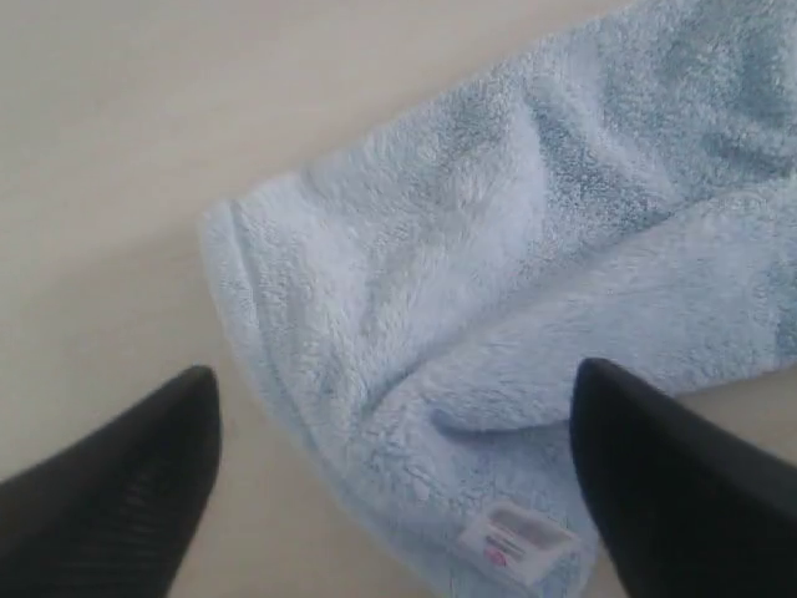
Pointing the fingers straight at the pale light-blue fluffy terry-cloth towel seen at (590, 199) calls for a shift of 83 mm to the right and 7 mm up.
The axial distance from the jaws to the pale light-blue fluffy terry-cloth towel is 160 mm.
